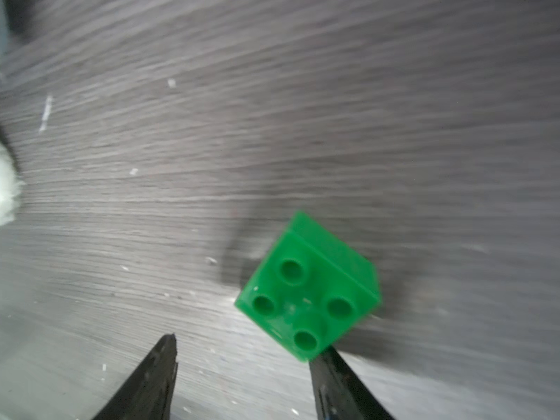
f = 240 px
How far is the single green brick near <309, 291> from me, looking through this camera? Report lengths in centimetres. It's 7.4cm away.
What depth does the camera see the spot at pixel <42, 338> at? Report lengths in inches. The camera is 7.5in from the spot at pixel <42, 338>.
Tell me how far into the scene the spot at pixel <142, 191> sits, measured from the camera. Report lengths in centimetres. Roughly 10.6cm from the viewpoint.
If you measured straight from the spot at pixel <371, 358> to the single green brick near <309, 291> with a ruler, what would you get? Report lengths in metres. The distance is about 0.049m.
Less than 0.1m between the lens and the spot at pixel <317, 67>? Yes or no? yes
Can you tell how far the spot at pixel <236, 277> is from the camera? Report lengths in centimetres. It's roughly 10.5cm from the lens.
